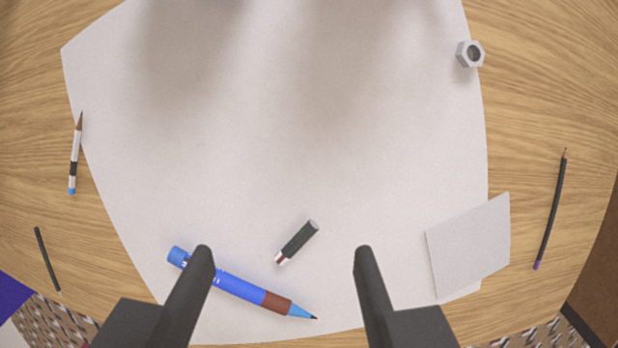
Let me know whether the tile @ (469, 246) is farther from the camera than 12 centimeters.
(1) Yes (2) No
1
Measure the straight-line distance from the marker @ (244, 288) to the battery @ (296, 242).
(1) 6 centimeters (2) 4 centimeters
1
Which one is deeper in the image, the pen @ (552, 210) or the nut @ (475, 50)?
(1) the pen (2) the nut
1
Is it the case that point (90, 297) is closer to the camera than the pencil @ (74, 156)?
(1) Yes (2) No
2
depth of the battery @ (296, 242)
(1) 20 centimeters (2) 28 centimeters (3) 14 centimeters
1
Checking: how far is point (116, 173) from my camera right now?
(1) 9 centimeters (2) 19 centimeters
2
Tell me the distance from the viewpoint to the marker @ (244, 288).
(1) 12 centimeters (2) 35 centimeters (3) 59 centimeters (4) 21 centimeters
4
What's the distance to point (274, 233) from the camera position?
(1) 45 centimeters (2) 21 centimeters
2
